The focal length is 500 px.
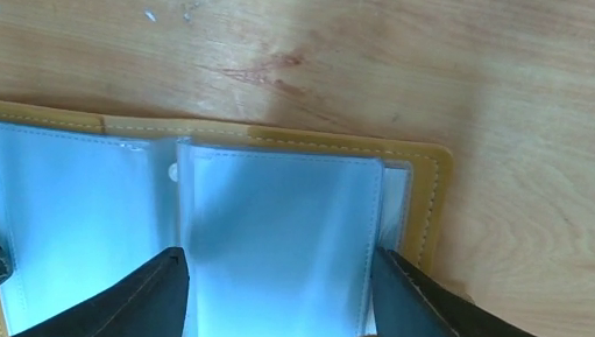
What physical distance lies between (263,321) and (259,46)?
0.086m

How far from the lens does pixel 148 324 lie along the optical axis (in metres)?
0.101

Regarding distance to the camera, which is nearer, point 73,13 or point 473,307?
point 473,307

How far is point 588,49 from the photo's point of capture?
5.03 inches

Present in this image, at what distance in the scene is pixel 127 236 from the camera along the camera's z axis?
157 millimetres

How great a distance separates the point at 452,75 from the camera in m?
0.134

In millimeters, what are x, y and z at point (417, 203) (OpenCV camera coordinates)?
(35, 10, 147)

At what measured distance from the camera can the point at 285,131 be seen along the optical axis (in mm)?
145

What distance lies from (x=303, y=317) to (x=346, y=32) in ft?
0.290

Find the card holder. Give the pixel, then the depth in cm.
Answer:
(80,206), 15.6 cm

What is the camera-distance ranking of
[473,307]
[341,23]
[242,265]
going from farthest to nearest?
[242,265] → [341,23] → [473,307]

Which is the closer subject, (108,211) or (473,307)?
(473,307)

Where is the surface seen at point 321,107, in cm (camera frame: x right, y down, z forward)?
(0.7, -1.7, 14.2)

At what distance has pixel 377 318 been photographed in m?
0.132

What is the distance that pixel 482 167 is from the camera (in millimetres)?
141

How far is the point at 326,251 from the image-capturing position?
151mm

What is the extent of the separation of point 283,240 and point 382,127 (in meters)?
0.044

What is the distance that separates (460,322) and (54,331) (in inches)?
2.78
